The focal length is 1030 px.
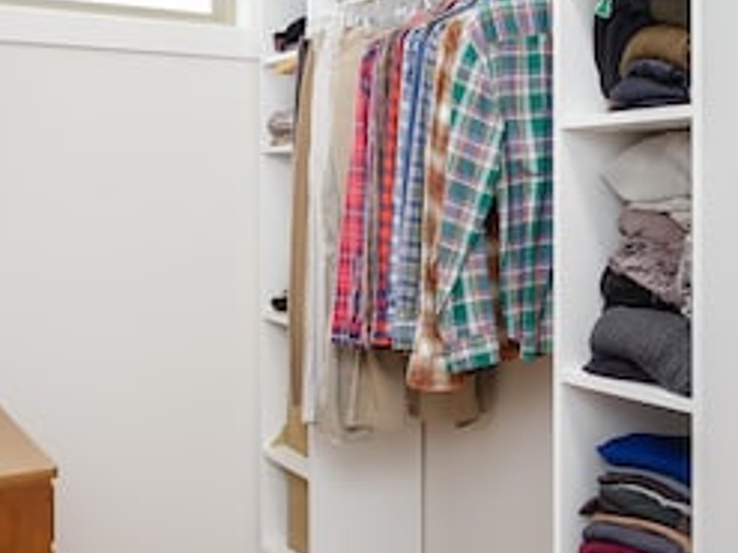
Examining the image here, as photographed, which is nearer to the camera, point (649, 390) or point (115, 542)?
point (649, 390)

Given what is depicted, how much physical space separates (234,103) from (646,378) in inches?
73.4

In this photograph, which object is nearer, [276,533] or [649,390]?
[649,390]

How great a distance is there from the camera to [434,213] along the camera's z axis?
209cm

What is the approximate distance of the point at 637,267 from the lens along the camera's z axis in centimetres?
177

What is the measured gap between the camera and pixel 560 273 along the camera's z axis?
6.03 feet

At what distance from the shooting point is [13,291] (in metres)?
2.98

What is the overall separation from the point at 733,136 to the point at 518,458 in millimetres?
1305

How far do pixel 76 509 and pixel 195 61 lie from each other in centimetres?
132

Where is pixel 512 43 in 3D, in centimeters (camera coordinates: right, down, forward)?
(29, -47, 204)

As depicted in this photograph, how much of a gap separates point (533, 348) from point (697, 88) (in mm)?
744

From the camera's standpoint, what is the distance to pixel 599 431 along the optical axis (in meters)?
1.91

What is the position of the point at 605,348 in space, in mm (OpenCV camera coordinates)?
(416, 125, 1782)

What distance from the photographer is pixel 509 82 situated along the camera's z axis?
2037mm

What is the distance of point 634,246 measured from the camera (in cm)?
180

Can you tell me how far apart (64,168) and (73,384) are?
23.6 inches

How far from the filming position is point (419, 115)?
86.9 inches

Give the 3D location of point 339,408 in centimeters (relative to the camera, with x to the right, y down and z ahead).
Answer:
(-6, 31, 256)

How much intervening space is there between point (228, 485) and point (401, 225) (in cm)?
137

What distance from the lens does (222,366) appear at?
10.7 ft
